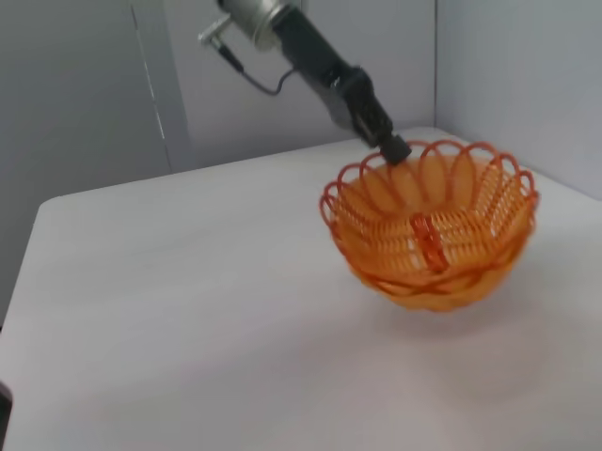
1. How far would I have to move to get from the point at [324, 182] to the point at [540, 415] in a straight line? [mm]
445 mm.
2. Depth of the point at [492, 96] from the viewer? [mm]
774 mm.
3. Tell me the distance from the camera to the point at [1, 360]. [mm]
454 mm.
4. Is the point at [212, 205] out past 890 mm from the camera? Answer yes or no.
No.
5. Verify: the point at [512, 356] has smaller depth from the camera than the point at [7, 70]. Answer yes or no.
Yes.
